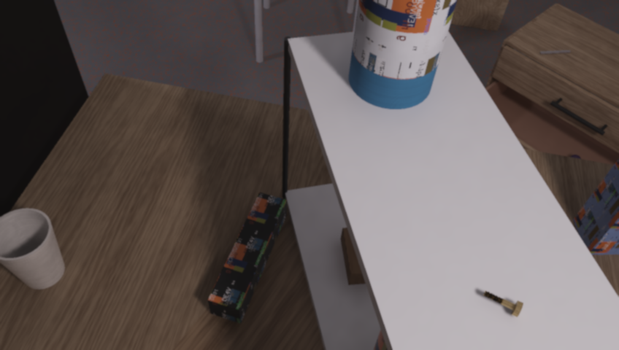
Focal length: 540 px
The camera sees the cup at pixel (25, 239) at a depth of 72.3cm.
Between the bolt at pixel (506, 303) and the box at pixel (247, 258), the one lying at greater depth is the box.
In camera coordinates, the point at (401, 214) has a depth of 46.7cm.
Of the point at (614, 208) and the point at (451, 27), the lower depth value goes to the point at (614, 208).
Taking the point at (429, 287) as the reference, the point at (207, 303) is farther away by 30.1cm.
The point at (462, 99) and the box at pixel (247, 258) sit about 34.5cm from each other.
